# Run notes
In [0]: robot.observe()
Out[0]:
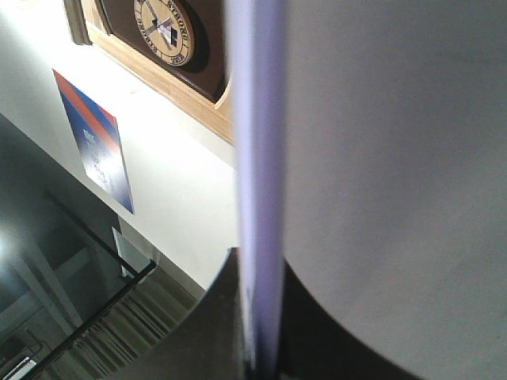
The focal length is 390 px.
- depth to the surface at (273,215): 6 centimeters.
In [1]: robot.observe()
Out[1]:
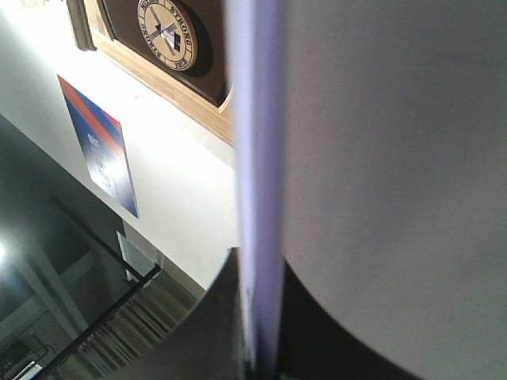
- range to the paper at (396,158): 45 centimeters.
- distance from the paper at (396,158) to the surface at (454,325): 25 centimeters.
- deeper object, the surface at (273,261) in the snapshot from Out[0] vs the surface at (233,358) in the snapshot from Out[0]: The surface at (273,261) in the snapshot from Out[0].
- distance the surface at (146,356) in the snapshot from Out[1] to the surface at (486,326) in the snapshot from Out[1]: 55 centimeters.
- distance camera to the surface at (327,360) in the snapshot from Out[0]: 6 centimeters.
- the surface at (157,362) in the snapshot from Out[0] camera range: 6 centimeters.
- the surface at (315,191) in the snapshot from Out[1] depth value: 54 centimeters.
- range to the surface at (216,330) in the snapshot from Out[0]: 7 centimeters.
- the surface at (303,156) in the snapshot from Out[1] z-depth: 51 centimeters.
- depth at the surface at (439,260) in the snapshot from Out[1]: 48 centimeters.
